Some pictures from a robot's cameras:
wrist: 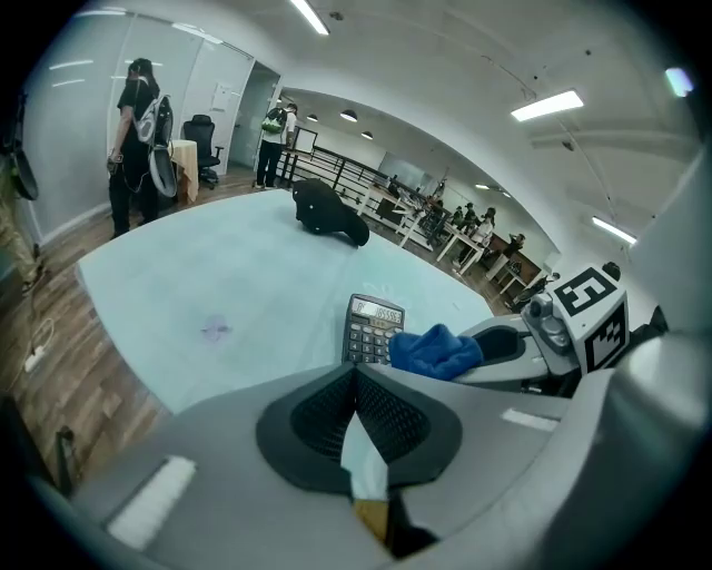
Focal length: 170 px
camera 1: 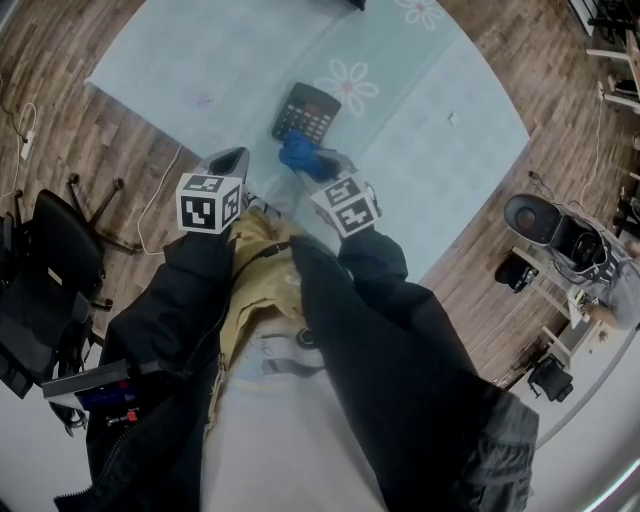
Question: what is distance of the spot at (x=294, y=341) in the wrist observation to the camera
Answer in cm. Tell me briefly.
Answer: Close to 22.7 cm.

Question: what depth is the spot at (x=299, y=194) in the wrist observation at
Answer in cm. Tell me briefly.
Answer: 41.3 cm or so.

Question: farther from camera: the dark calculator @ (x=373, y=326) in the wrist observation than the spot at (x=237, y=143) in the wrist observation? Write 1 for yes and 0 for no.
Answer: 0

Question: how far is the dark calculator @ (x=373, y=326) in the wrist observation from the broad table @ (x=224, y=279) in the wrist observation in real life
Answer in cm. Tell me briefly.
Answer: It comes to 26.7 cm.

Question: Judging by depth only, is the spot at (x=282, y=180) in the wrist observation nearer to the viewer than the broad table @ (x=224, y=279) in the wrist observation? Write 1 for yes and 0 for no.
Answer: 0

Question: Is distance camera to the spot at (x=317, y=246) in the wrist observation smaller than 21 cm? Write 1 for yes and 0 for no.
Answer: 0

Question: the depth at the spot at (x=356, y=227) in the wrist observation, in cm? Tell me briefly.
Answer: It's about 47.0 cm away.

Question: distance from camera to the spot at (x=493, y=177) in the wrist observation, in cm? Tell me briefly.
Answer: Depth: 240.8 cm.

